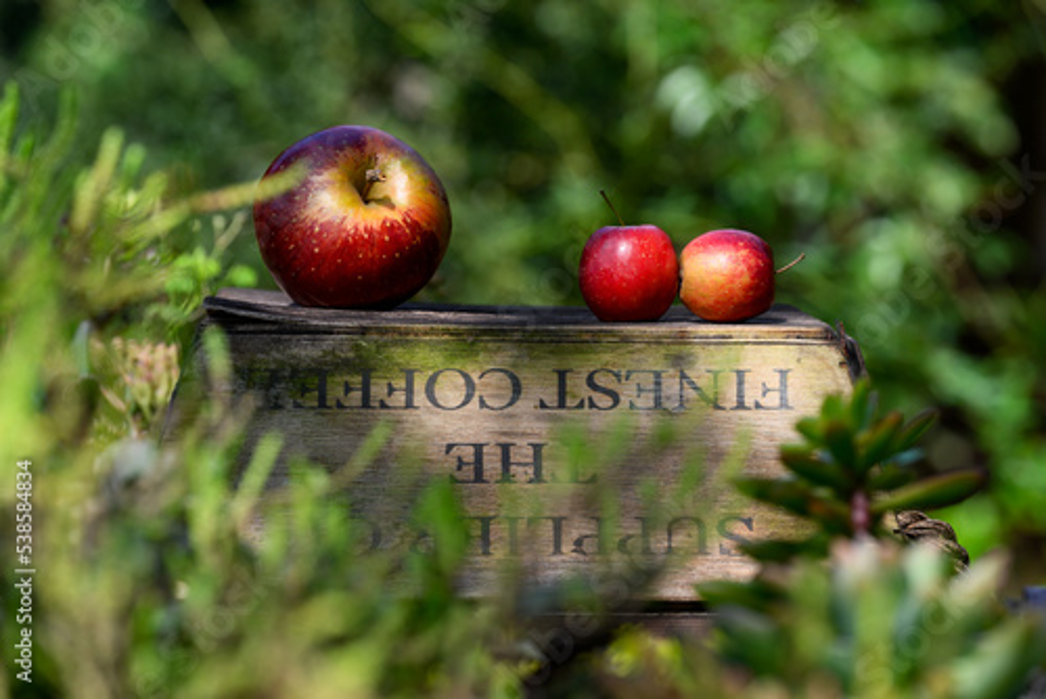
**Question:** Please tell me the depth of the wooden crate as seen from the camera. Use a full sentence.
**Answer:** The camera's distance to the wooden crate comes out to 27 in.

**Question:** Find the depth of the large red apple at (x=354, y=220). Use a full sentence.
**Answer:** Measured from the camera, the large red apple at (x=354, y=220) is 28 in away.

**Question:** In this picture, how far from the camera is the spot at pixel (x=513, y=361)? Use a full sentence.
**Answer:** The spot at pixel (x=513, y=361) appears at a camera distance of 27 in.

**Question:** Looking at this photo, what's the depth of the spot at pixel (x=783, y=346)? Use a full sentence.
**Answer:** The spot at pixel (x=783, y=346) sits 27 in from the camera.

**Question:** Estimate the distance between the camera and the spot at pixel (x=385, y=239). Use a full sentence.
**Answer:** The spot at pixel (x=385, y=239) lies at roughly 28 in from the camera.

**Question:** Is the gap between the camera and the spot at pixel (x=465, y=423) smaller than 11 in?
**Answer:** no

